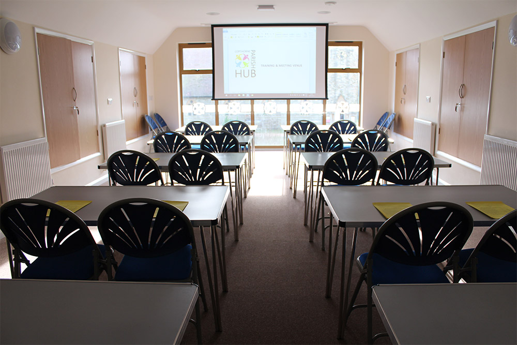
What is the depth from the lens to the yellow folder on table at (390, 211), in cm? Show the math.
Edge pixels: (373, 205), (412, 205)
Real size across the line of sight ~ 21.6 cm
Size in the image = 412 - 373 = 39 px
Focal length ~ 400 px
Distance from the camera = focal length * real size / size in the image = 400 * 21.6 / 39 = 221.5 cm
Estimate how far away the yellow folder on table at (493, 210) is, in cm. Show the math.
Edge pixels: (466, 202), (514, 209)
Real size across the line of sight ~ 27.4 cm
Size in the image = sqrt((514 - 466)**2 + (209 - 202)**2) = 49 px
Distance from the camera = focal length * real size / size in the image = 400 * 27.4 / 49 = 223.7 cm
